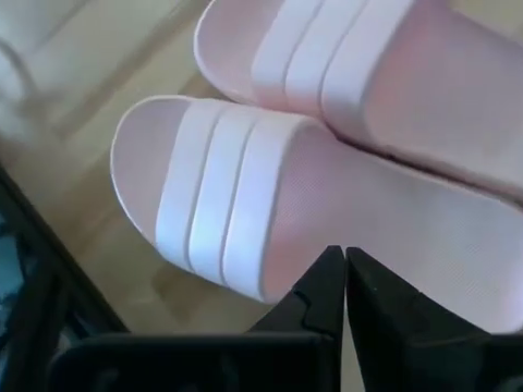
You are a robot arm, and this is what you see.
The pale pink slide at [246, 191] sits 8 cm from the gripper's fingertips.
